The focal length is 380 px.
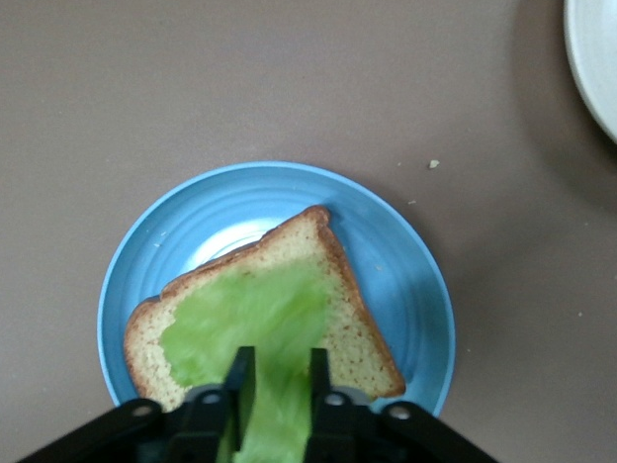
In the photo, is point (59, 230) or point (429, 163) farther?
point (59, 230)

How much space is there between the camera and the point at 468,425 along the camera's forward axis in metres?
0.233

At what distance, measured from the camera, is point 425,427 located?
102 millimetres

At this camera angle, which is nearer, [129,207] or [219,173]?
[219,173]

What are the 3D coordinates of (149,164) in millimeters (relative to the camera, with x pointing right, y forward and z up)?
(-97, 234, 41)

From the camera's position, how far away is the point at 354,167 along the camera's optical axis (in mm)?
223

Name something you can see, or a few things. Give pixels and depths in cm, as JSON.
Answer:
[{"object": "ruffled green lettuce leaf", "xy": [252, 319], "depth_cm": 20.1}]

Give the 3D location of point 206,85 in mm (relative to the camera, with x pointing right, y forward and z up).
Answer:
(-61, 226, 86)

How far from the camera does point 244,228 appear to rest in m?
0.223

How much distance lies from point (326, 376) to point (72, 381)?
21.1 centimetres

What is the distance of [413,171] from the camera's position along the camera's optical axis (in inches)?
8.67

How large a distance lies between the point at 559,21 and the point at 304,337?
8.50 inches

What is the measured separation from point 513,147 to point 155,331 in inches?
8.91

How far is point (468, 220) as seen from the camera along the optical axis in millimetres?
220

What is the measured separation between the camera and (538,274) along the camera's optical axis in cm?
21.9

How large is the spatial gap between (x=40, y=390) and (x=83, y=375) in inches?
1.35

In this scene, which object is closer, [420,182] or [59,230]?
[420,182]

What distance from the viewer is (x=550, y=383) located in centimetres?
22.5
